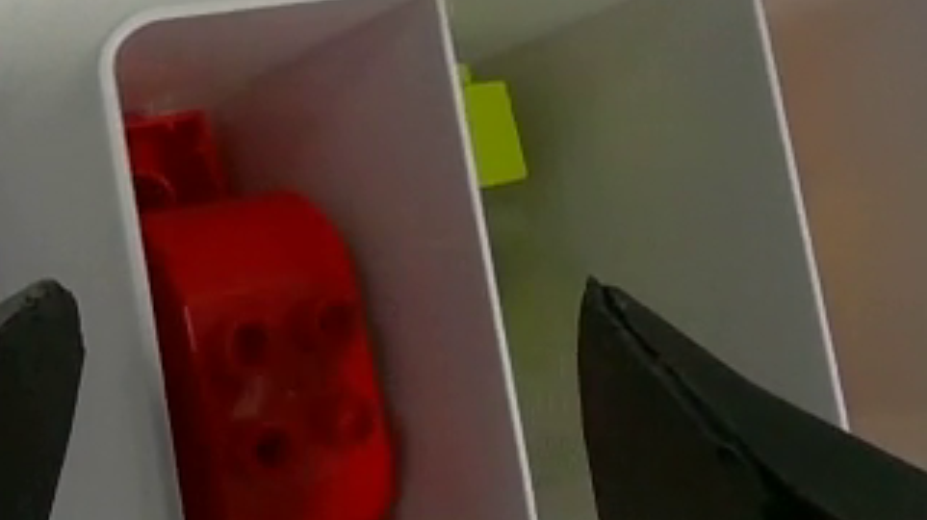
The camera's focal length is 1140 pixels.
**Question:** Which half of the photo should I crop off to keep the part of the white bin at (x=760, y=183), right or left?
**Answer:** left

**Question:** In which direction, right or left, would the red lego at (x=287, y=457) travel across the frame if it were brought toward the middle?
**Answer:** right

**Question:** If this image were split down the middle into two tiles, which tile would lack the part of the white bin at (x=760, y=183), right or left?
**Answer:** left

